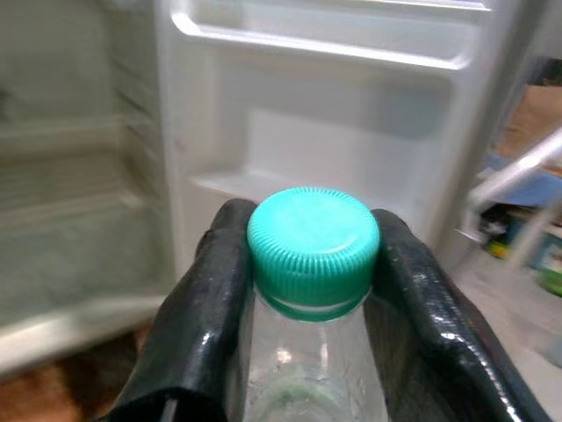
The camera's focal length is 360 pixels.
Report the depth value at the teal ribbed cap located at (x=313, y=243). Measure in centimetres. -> 7.5 cm.
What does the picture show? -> A gripper with black fingers holds a clear bottle with a teal cap in front of an open, empty-looking fridge.
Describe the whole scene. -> Two shiny black gripper fingers hold a clear bottle with a teal ribbed cap. Behind it is an open white fridge, with its bare door shelves facing the camera and its interior on the left. Blurry clutter is visible on the right, and a reddish-brown floor shows at the lower left.
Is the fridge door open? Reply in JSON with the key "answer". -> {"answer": "yes"}
